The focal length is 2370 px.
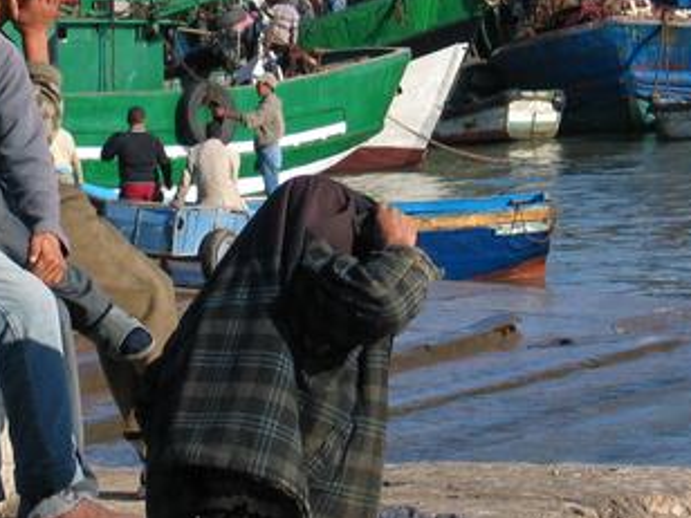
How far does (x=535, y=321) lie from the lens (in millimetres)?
15082

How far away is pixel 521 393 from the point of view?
40.5ft

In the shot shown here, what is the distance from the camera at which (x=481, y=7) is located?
38.7 meters

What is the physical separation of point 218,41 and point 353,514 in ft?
80.9

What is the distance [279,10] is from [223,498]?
27.5 metres

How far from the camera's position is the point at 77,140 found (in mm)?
25781

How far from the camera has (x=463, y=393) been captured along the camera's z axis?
12.1 metres

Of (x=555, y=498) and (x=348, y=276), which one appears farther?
(x=555, y=498)

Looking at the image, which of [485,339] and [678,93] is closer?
[485,339]

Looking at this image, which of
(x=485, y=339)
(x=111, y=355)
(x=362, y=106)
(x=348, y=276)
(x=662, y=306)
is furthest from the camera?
(x=362, y=106)

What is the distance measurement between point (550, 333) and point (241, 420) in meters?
10.0

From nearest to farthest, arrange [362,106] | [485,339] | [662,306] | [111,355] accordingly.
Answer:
[111,355]
[485,339]
[662,306]
[362,106]

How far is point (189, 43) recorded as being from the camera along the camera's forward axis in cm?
3016

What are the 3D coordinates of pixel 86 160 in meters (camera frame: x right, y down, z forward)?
(-2.82, -1.07, 25.70)

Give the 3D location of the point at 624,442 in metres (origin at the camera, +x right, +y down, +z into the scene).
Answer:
(1.32, 0.87, 11.31)

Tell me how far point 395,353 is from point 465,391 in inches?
29.6

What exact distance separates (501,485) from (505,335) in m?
8.10

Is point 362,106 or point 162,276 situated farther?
point 362,106

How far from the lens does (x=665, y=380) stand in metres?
13.2

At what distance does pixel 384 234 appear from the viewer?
4.68 meters

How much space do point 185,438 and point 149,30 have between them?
24175 millimetres

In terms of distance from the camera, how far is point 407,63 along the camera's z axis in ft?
104

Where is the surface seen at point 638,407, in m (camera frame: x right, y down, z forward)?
(1.50, 0.76, 12.24)
